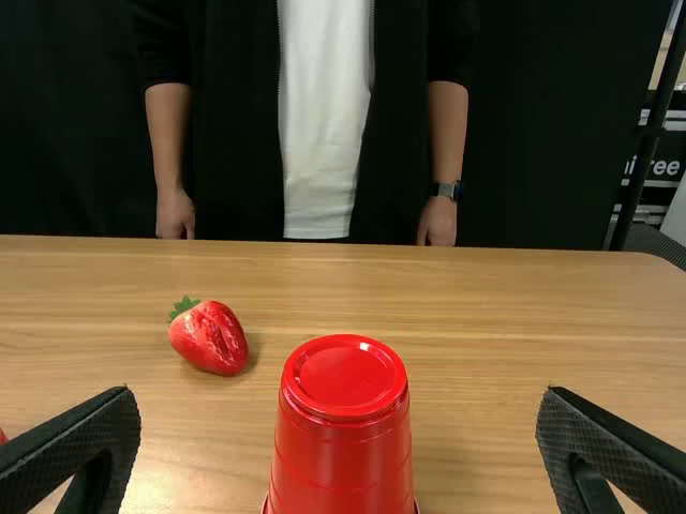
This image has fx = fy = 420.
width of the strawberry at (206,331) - 6.9 cm
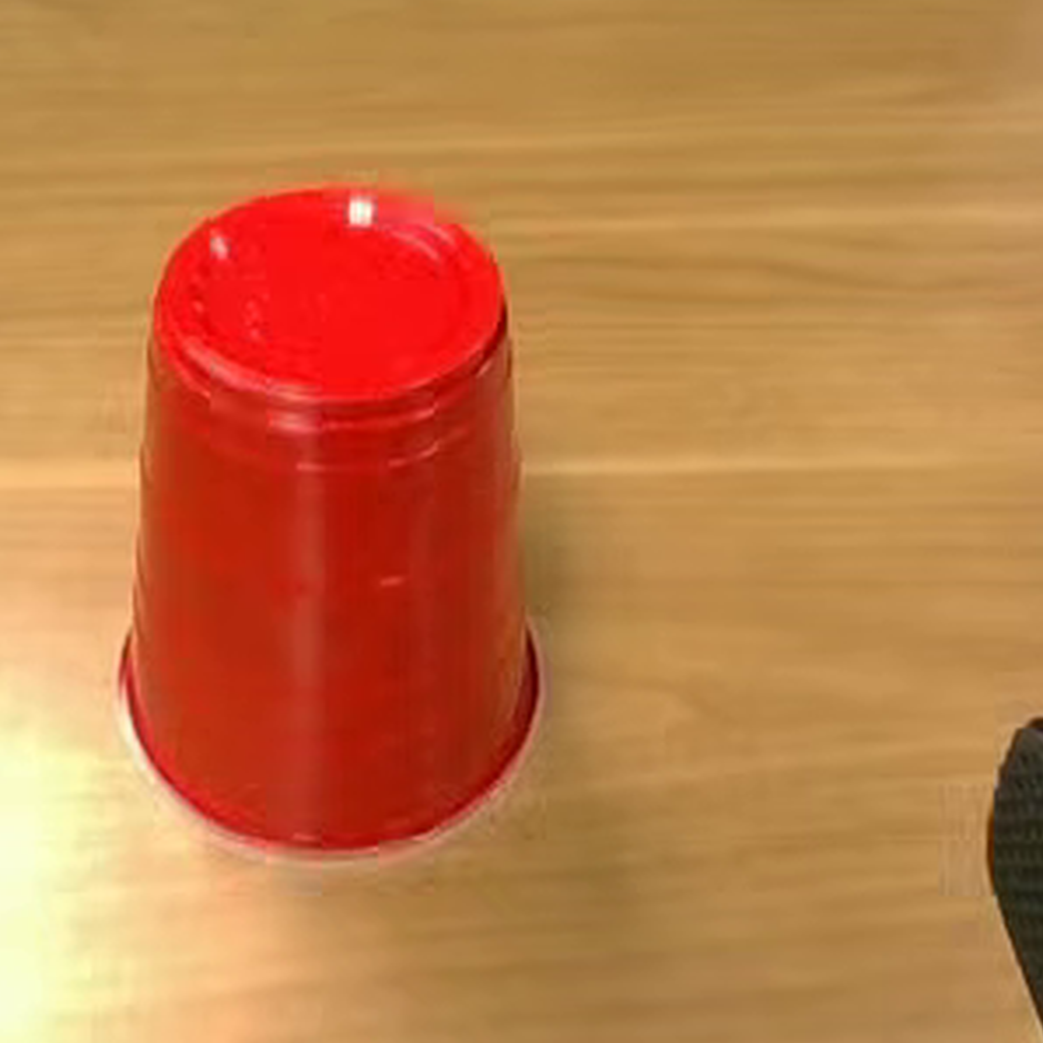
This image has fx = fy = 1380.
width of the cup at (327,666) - 7.1 cm
